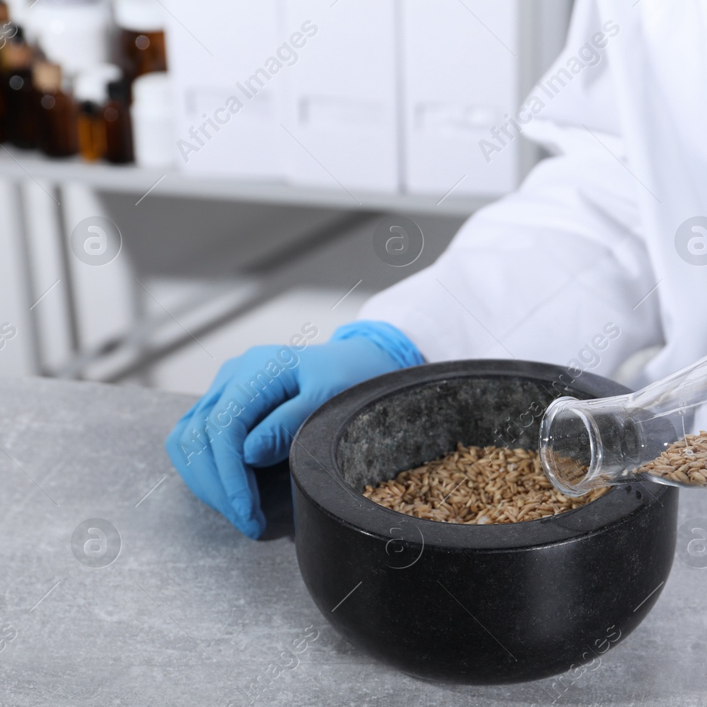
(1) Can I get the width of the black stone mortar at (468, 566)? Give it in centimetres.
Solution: about 13.7 cm
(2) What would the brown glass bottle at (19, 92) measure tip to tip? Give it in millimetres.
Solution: about 98 mm
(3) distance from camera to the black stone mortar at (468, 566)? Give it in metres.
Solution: about 0.493 m
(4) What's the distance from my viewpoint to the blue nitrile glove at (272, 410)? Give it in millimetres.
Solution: about 669 mm
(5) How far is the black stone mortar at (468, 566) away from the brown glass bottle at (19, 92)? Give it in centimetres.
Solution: about 85.5 cm
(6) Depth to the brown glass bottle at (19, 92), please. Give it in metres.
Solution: about 1.185 m
